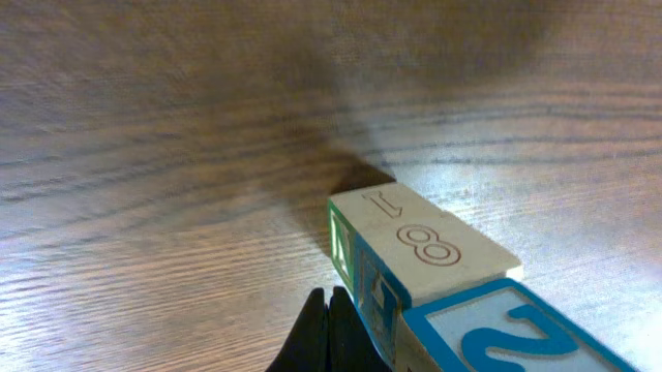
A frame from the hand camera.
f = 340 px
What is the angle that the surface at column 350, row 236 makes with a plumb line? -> 1 deg
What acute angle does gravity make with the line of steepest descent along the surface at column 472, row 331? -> 2 deg
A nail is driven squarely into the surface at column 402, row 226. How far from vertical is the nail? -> 88 deg
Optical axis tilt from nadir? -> 30 deg
